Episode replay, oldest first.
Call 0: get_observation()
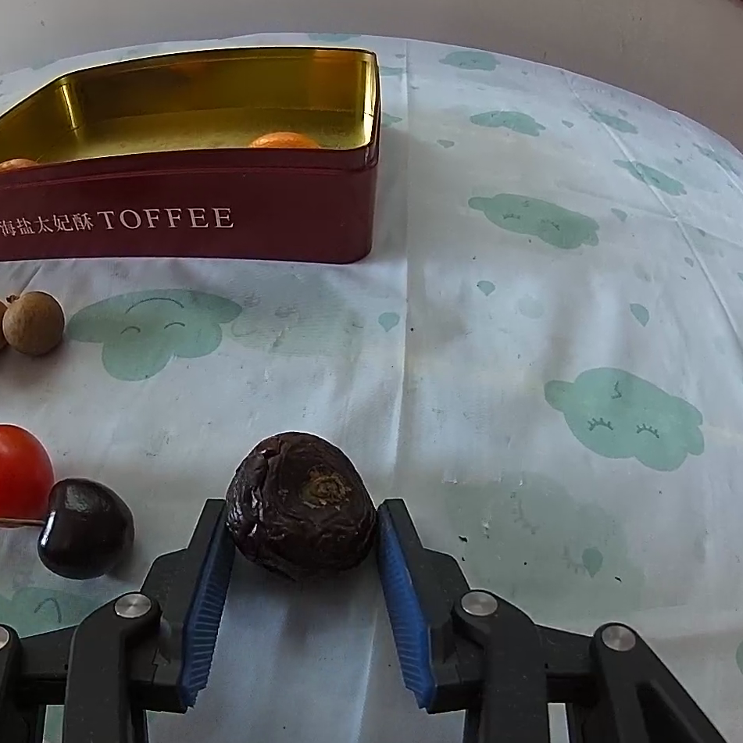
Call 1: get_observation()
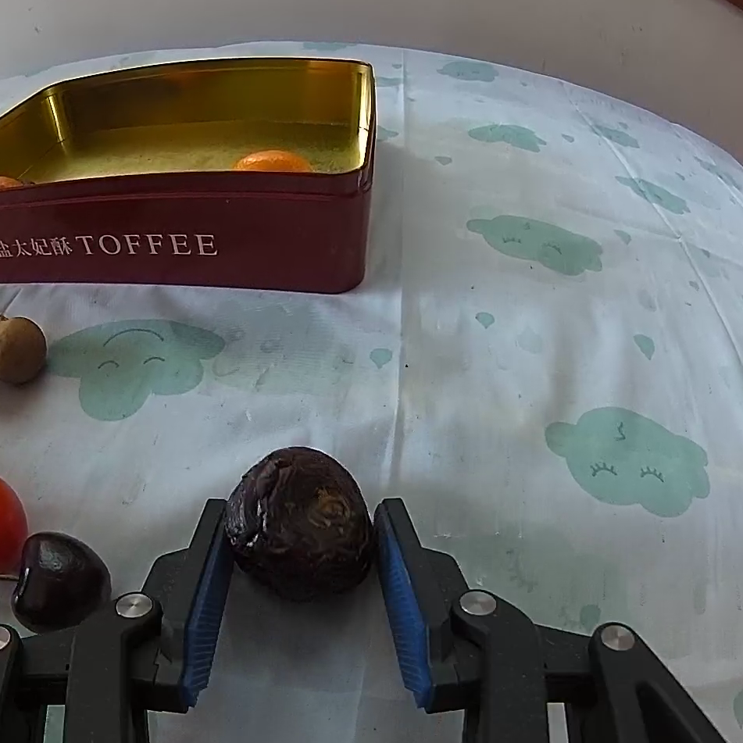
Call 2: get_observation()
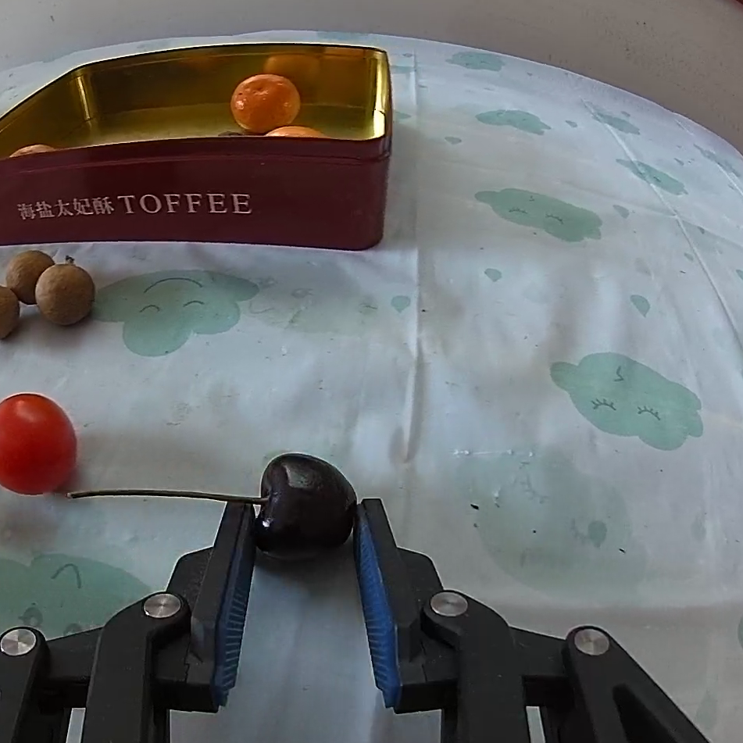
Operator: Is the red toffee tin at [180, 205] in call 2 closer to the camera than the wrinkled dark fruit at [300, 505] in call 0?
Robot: no
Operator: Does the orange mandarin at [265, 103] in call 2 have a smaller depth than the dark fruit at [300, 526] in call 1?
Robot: no
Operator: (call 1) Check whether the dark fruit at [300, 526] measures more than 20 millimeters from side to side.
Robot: yes
